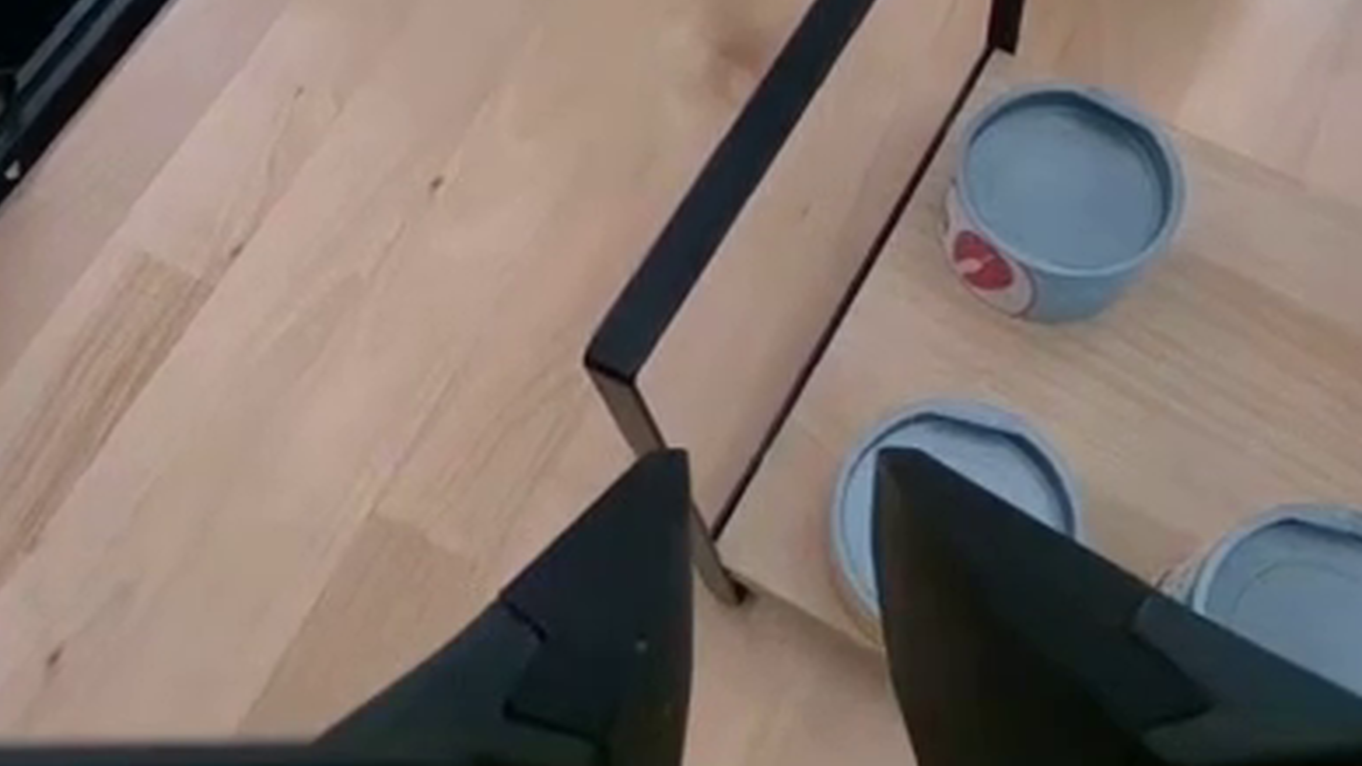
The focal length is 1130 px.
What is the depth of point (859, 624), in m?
0.30
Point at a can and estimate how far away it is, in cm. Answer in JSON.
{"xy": [1066, 194], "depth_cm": 32.7}
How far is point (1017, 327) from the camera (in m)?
0.34
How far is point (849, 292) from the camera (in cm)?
37.5
